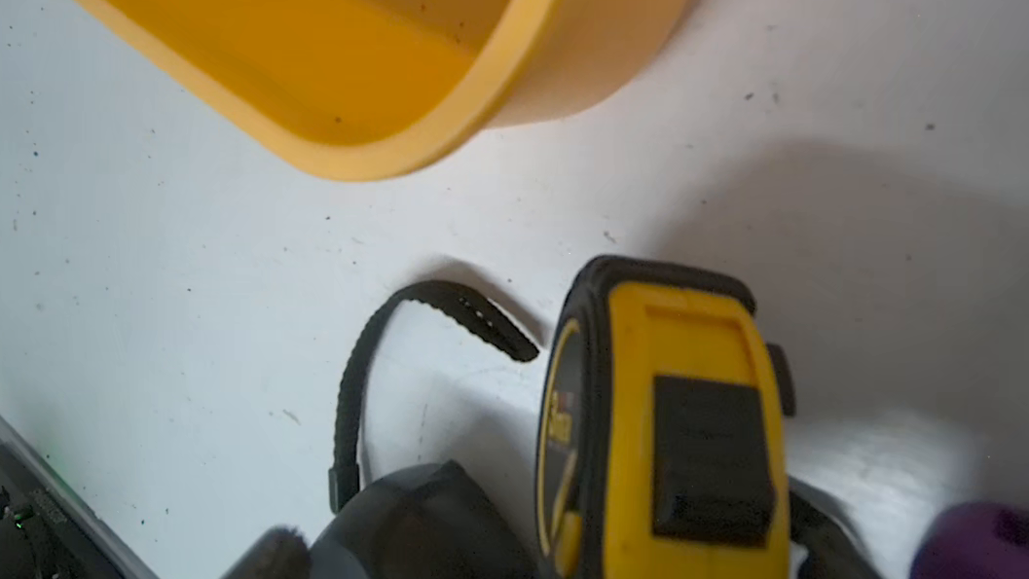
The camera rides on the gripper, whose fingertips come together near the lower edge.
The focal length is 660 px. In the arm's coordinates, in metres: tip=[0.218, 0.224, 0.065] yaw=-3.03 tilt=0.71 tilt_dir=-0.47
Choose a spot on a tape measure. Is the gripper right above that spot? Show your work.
Tape measure: at (664, 511)
Spot straight below the gripper: (701, 421)
Offset right in the image ~ 0.020 m, after correcting for the viewing angle (in raw pixels, the point is left of the landing spot)
Offset up in the image ~ 0.016 m, after correcting for the viewing angle (in raw pixels, the point is below the landing spot)
Image right, in the arm's axes = (cos(yaw), sin(yaw)) = (cos(-3.03), sin(-3.03)) = (-0.994, -0.111)
Image up, in the arm's axes = (-sin(yaw), cos(yaw)) = (0.111, -0.994)
Move = offset right * image right + offset up * image up = 0.020 * (-0.994, -0.111) + 0.016 * (0.111, -0.994) = (-0.018, -0.018) m
Target = tip + move = (0.218, 0.224) + (-0.018, -0.018) = (0.200, 0.206) m
Length of the move = sqrt((-0.018)**2 + (-0.018)**2) = 0.025 m
Lined up (within 0.02 m)? 0.025 >= 0.02, so no
